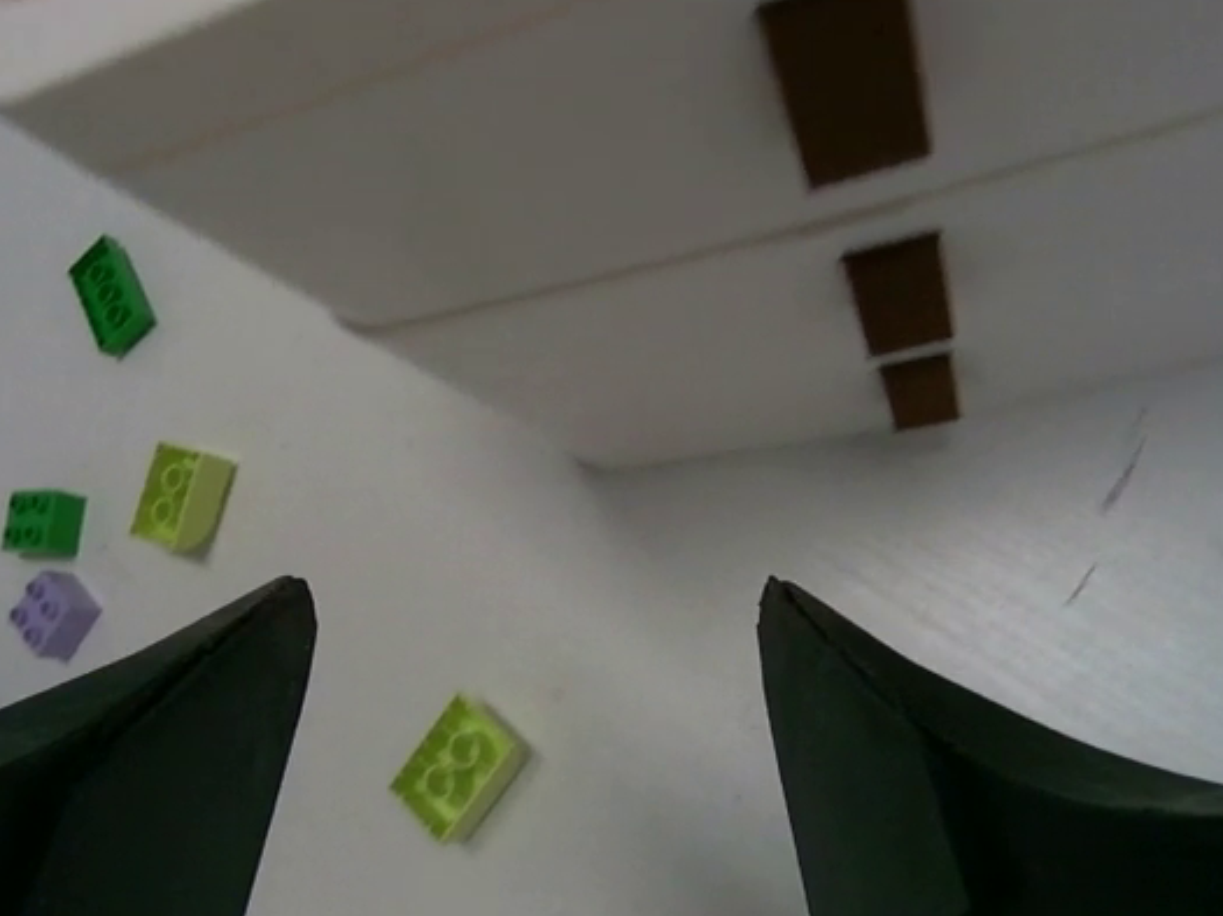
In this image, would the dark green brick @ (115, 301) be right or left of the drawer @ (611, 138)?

left

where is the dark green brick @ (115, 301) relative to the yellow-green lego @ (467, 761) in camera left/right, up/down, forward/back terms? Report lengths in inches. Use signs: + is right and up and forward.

(-8.1, 8.0, 5.9)

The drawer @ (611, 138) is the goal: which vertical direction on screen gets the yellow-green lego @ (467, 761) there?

up

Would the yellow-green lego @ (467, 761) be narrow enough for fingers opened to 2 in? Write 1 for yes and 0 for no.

1

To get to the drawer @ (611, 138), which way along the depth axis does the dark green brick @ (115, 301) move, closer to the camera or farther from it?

closer

